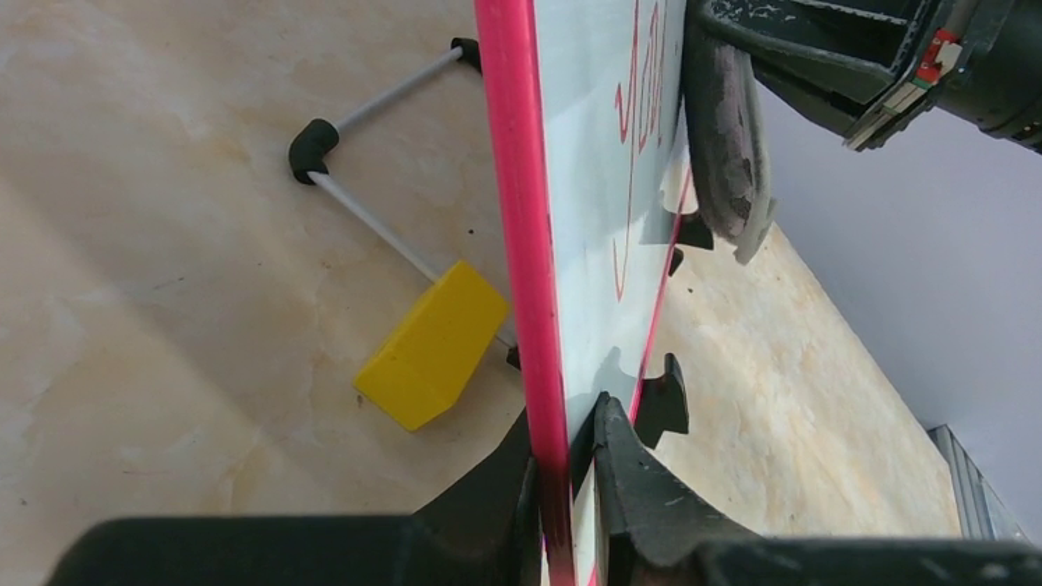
Question: Is the breadth of the yellow block smaller than 6 cm? Return a boolean.
Answer: True

Question: Which one is closer up, the board or the yellow block?
Answer: The board.

Question: From the board @ (582, 56), how far is the yellow block @ (413, 377)? Round it.
Answer: 11 cm.

